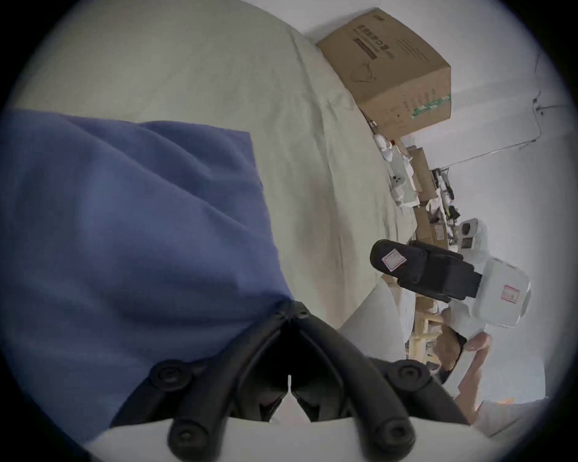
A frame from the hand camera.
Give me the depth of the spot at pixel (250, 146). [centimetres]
14.5cm
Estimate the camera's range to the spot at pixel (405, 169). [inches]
25.0in
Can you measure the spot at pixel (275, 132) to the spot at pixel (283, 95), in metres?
0.092m
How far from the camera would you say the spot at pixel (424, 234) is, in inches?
47.7in
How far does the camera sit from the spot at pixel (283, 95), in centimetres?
20.5cm
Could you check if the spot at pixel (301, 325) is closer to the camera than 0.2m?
Yes
